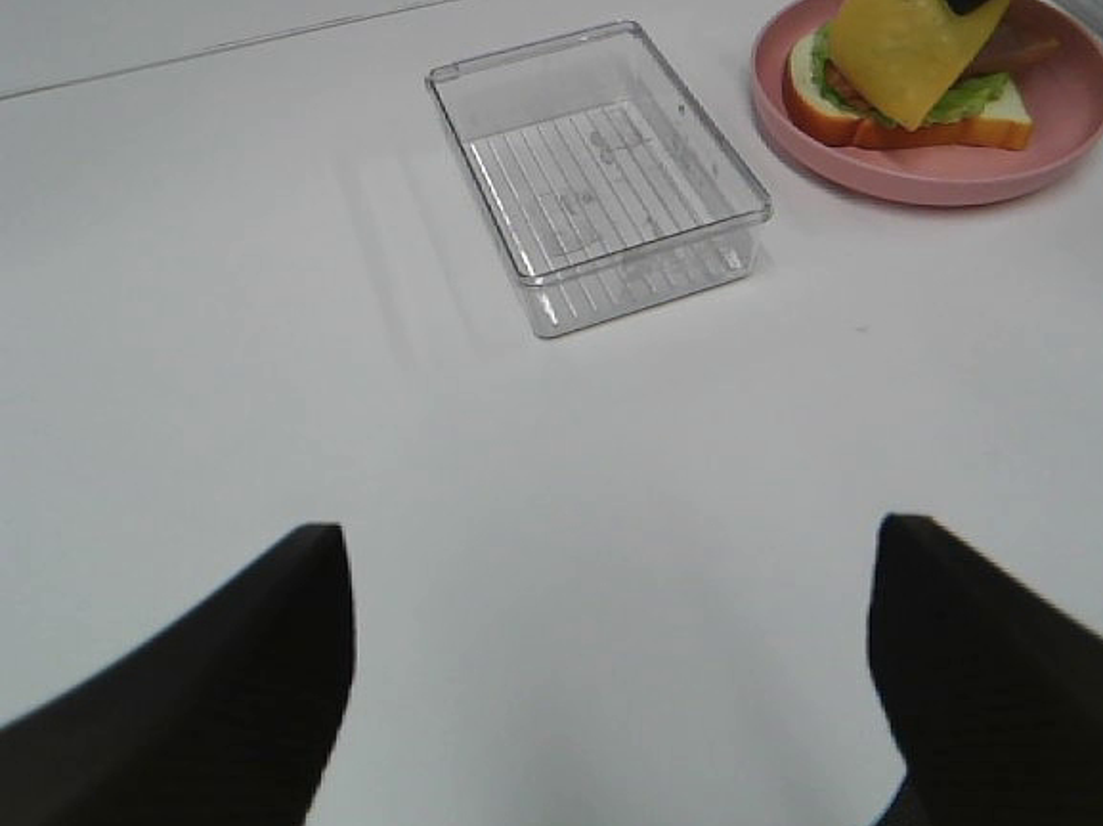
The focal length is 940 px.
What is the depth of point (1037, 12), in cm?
59.5
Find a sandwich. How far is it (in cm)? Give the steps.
Pixel: (899, 73)
Endpoints: (817, 30), (1020, 90)
Span in the image = √((1020 - 817)² + (90 - 30)²) = 212 px
True span ≈ 12.6 cm
Distance from the camera = focal length · true span / span in the image = 940 · 12.6 / 212 = 55.9 cm
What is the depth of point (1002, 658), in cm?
8.7
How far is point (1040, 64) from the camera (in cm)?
58.8
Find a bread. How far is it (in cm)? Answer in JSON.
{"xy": [1004, 125], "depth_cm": 54.0}
